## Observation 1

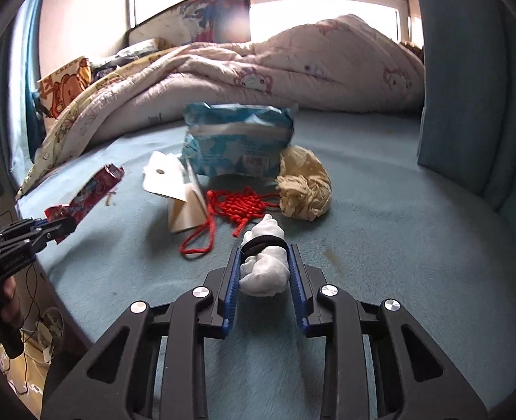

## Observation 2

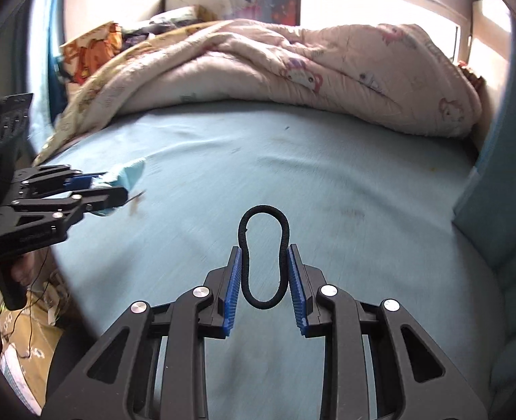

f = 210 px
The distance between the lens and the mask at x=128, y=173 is 161 millimetres.
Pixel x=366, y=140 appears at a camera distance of 332 millimetres.
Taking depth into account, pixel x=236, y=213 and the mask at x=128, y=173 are 121 millimetres apart.
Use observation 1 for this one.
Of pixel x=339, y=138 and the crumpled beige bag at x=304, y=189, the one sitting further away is pixel x=339, y=138.
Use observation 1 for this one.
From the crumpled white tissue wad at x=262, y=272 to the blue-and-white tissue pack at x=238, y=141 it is 134 millimetres.
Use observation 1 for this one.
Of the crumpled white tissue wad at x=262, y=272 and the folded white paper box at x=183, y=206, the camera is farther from the folded white paper box.
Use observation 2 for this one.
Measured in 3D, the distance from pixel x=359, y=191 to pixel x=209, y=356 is 243 millimetres.
